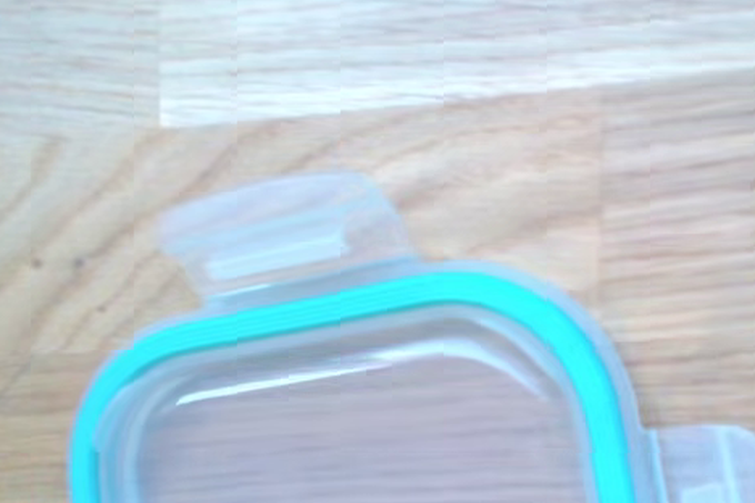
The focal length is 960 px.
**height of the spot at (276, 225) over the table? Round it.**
0 cm

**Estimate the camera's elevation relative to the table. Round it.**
19 cm

